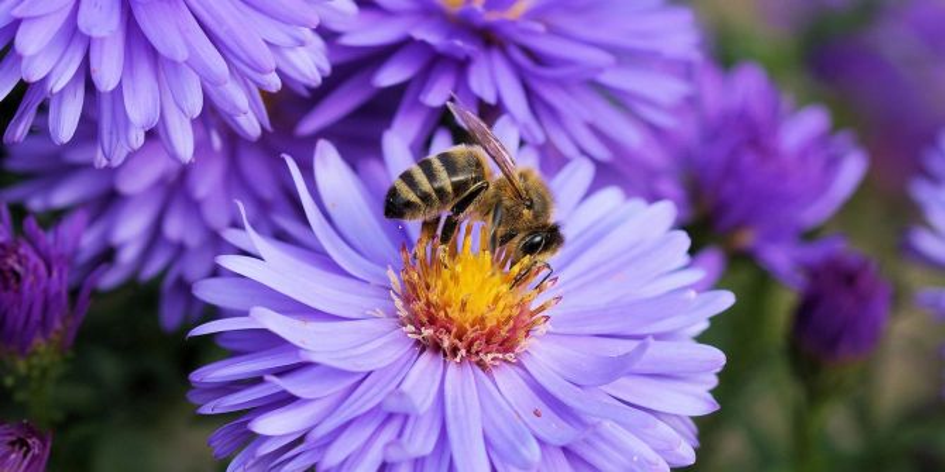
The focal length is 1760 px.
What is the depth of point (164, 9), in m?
0.122
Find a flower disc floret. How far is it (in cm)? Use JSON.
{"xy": [468, 300], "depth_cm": 13.2}
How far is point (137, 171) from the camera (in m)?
0.138
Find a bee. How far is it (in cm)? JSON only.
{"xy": [478, 195], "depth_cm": 13.1}
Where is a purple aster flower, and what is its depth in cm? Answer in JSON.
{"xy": [763, 165], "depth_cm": 16.3}
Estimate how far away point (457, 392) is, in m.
0.123
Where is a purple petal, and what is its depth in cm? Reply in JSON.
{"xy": [325, 331], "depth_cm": 12.3}
